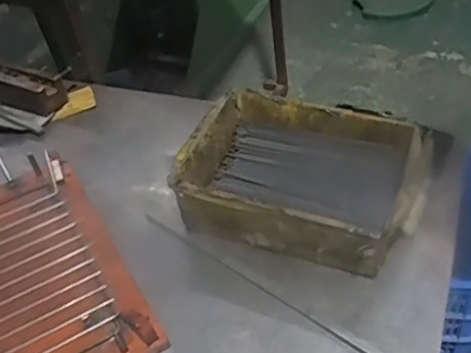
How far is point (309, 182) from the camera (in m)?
0.628
